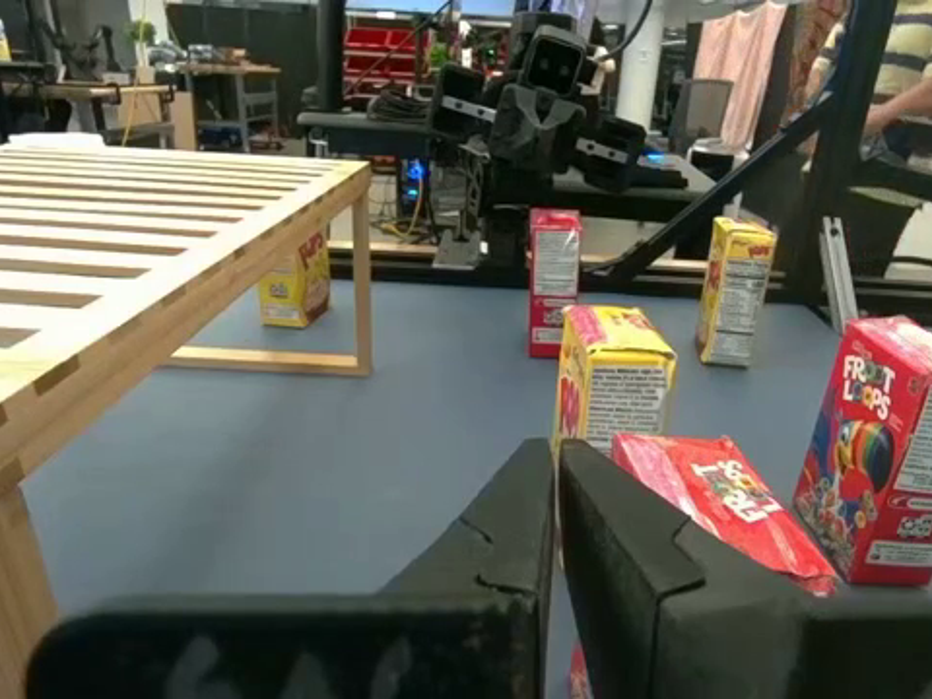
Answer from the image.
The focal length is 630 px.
Prompt: Move the jaws to point at the wooden rack at (63, 259): how far each way, in inches? No need to be exact.
Response: 6 in to the left and 1 in up

Prompt: Does the red box at (913, 404) lie closer than 6 in to the tips of the claw? Answer yes or no.
Response: no

Prompt: By how much should the gripper move forward to bring its tips level with the wooden rack at (63, 259), in inches? No need to be exact.
Response: 4 in

